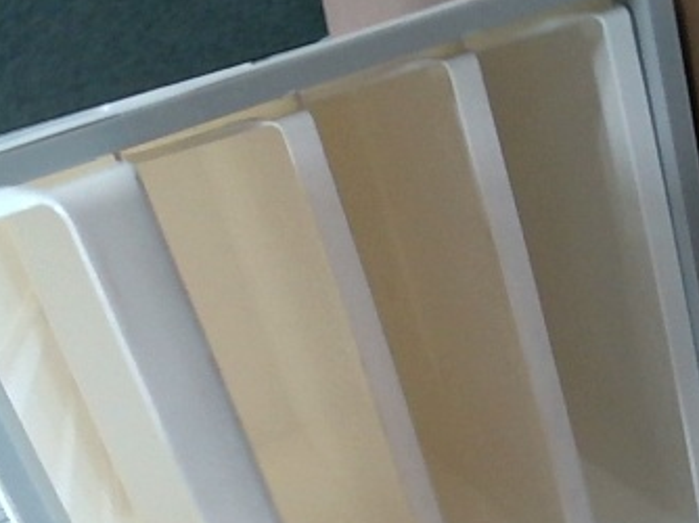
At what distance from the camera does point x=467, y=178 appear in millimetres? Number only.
324

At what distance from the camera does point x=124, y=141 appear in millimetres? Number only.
259

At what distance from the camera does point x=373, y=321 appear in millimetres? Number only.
300

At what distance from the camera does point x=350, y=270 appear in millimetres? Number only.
294

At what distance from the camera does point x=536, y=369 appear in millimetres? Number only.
330

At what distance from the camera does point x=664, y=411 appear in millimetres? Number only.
371

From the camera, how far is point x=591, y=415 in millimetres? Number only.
387

